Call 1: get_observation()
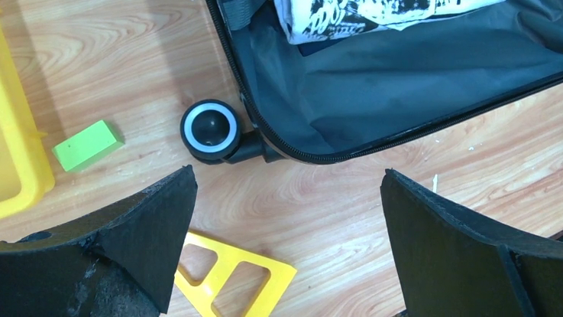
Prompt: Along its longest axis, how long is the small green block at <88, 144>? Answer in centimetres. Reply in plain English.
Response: Along its longest axis, the small green block at <88, 144> measures 5.3 centimeters.

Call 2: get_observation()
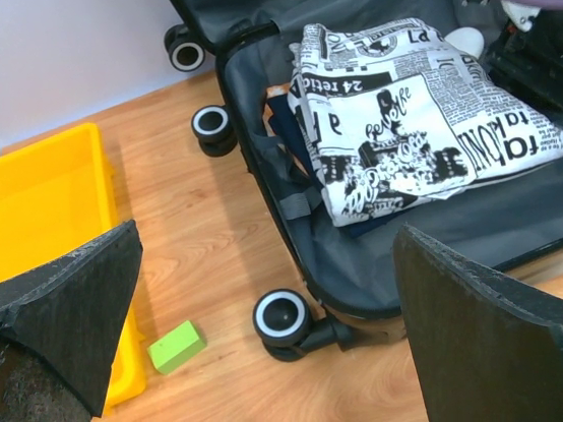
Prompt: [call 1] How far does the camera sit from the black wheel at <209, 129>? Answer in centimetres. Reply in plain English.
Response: The distance between the camera and the black wheel at <209, 129> comes out to 29.6 centimeters.

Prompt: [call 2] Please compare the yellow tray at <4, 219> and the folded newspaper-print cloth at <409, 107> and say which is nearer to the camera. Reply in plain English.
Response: In the depth comparison of the yellow tray at <4, 219> and the folded newspaper-print cloth at <409, 107>, the closer one is the folded newspaper-print cloth.

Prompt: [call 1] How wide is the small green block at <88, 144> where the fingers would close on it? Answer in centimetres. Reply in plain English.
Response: Measured across, the small green block at <88, 144> comes to 3.0 centimeters.

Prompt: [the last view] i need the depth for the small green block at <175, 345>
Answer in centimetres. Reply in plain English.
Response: Looking through the camera, the small green block at <175, 345> is about 43.2 centimeters away.

